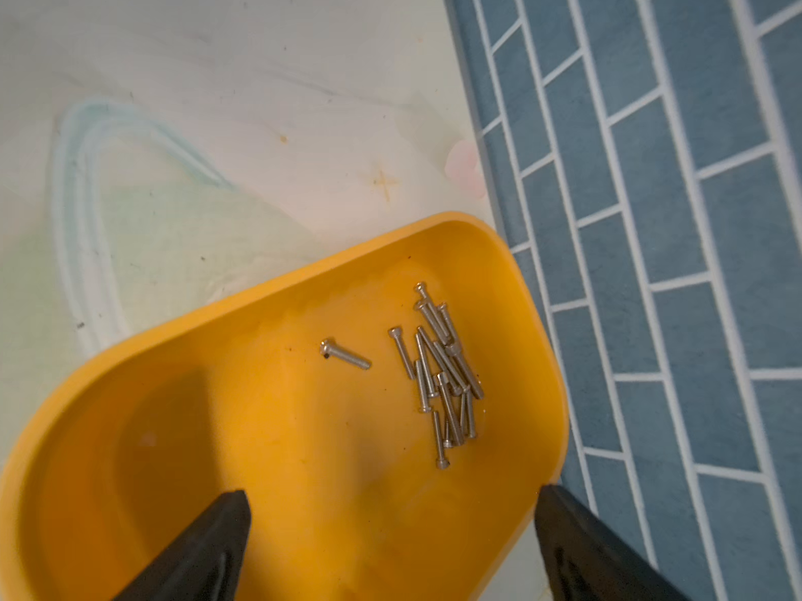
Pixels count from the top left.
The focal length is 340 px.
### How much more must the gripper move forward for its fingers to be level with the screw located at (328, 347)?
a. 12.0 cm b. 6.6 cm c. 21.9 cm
a

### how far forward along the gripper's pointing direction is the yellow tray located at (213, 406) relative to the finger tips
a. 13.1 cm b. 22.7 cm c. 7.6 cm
c

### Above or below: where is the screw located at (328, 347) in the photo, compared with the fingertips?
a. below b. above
b

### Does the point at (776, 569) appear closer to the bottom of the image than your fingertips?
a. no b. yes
b

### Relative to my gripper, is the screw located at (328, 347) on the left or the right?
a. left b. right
a

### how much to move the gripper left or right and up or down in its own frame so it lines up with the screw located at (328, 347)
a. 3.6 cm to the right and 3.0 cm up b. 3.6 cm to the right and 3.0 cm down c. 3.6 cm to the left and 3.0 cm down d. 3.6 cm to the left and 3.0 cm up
c

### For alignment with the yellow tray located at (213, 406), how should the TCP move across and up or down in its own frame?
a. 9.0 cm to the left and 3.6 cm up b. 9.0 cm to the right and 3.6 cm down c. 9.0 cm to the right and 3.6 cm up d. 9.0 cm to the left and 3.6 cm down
d

